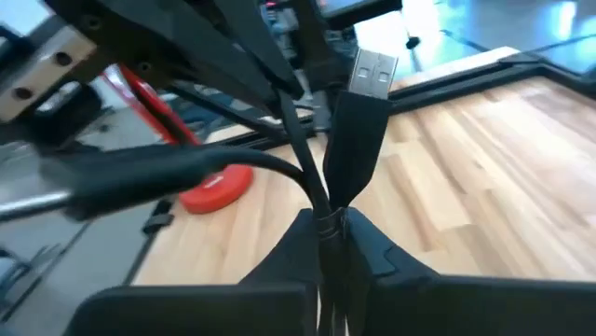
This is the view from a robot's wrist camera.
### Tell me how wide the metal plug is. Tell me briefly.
0.013 meters

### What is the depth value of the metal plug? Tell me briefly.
0.100 meters.

